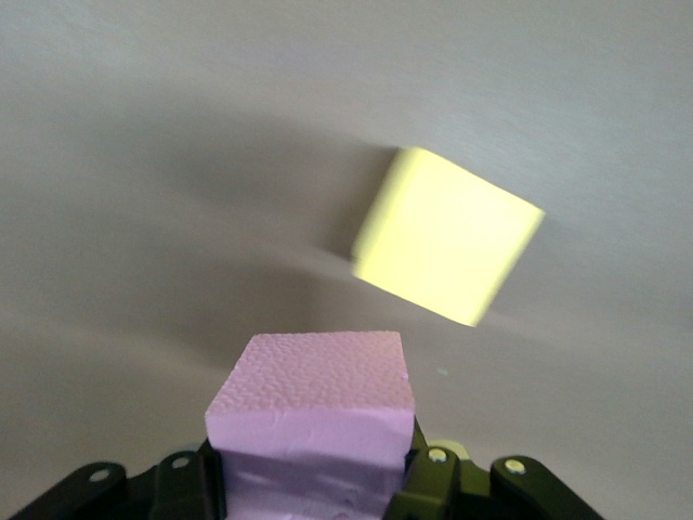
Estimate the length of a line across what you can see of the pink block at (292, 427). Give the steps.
Real span ≈ 5.7 cm
Endpoints: (207, 430), (413, 424)
Apparent span = √((413 - 207)² + (430 - 424)²) = 206 px
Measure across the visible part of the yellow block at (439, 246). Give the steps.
Real span ≈ 6.0 cm
Endpoints: (412, 302), (475, 176)
Apparent span = √((475 - 412)² + (302 - 176)²) = 141 px
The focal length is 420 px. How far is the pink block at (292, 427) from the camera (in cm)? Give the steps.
Depth = focal length × real span / apparent span = 420 × 5.7 / 206 = 11.6 cm
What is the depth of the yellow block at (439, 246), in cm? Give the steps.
Depth = focal length × real span / apparent span = 420 × 6.0 / 141 = 17.9 cm
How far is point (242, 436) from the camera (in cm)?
11.6
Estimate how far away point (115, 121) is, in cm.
23.0
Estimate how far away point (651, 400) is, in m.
0.259
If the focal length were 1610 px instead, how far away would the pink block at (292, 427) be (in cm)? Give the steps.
Depth = focal length × real span / apparent span = 1610 × 5.7 / 206 = 44.5 cm
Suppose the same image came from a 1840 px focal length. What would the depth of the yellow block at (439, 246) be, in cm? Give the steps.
Depth = focal length × real span / apparent span = 1840 × 6.0 / 141 = 78.3 cm
